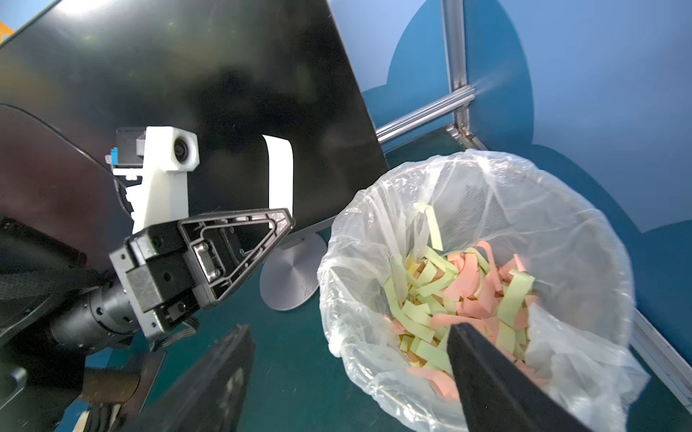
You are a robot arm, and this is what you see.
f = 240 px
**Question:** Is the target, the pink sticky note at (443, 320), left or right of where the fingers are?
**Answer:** right

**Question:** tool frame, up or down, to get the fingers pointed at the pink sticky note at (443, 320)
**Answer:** down

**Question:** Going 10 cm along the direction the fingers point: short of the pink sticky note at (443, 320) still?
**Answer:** yes

